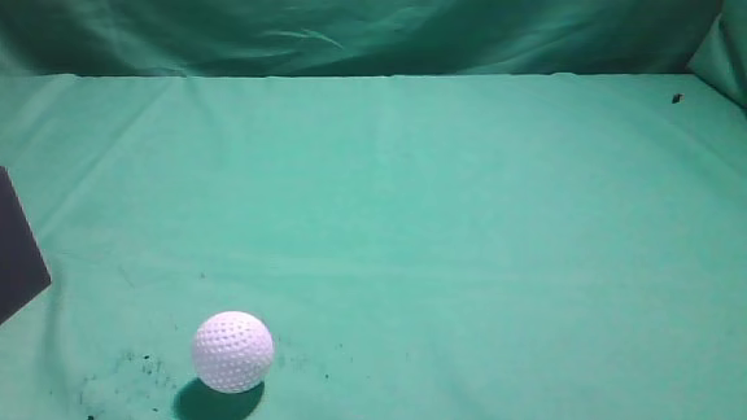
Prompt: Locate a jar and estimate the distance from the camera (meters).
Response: No jar in this image

